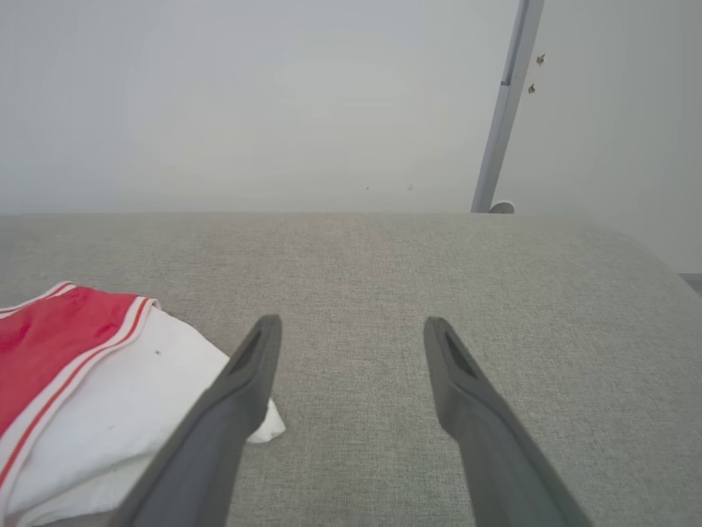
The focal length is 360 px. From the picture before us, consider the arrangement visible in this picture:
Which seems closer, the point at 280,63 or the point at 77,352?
the point at 77,352

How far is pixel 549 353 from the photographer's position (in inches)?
9.86

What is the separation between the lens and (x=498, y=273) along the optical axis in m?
0.316

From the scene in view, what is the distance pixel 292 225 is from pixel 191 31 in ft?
0.895

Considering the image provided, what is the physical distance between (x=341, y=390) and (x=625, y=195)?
26.96 inches

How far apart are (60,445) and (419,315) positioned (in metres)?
0.220

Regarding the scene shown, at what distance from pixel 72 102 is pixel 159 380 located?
46.3 centimetres

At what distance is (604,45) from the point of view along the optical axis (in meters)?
0.502

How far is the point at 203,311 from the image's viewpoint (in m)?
0.266

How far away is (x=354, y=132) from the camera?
502mm

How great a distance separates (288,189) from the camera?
546 millimetres

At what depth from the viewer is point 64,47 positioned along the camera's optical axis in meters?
0.421

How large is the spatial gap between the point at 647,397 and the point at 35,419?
1.139ft

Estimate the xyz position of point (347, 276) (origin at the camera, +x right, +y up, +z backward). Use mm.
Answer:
(-3, -11, -303)

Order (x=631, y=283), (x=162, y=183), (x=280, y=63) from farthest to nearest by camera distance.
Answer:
1. (x=162, y=183)
2. (x=280, y=63)
3. (x=631, y=283)

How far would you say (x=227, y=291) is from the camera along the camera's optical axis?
0.284m

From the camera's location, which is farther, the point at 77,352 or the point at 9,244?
the point at 9,244

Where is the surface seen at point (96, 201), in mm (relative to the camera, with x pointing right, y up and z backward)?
(-388, 94, -540)

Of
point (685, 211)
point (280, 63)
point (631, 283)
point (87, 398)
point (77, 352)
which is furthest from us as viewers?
point (685, 211)

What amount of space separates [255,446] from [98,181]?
50.8cm

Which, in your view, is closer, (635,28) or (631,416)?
(631,416)

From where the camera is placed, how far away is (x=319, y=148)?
51.4cm

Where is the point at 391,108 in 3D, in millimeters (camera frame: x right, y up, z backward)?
(55, 208, -486)
